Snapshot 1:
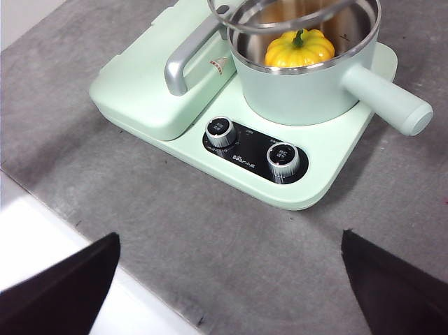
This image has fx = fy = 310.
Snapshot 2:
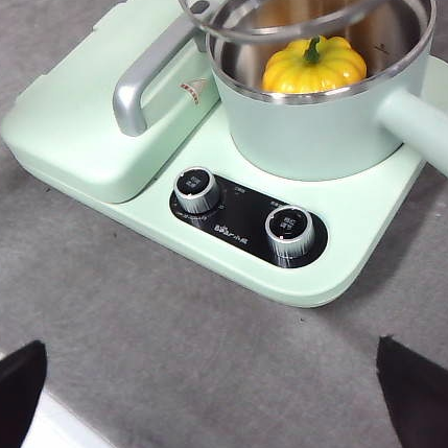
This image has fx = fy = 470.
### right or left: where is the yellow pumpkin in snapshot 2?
Right

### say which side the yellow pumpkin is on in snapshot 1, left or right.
Right

